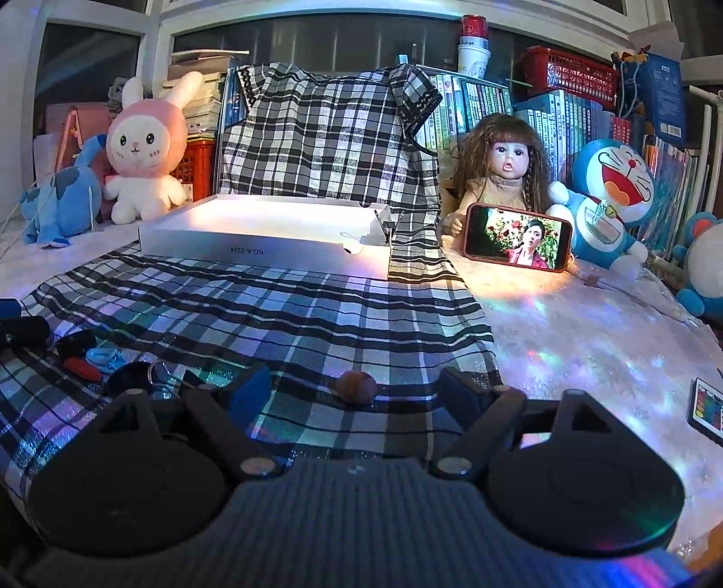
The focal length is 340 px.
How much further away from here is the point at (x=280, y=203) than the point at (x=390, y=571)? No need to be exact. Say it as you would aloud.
five hundred eight millimetres
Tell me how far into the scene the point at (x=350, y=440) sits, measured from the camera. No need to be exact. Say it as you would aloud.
one hundred fifty-five millimetres
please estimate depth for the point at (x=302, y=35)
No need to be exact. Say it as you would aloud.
seven hundred forty-eight millimetres
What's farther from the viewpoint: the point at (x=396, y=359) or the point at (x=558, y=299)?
the point at (x=558, y=299)
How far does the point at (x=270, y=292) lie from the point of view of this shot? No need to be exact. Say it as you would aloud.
two hundred ninety-one millimetres
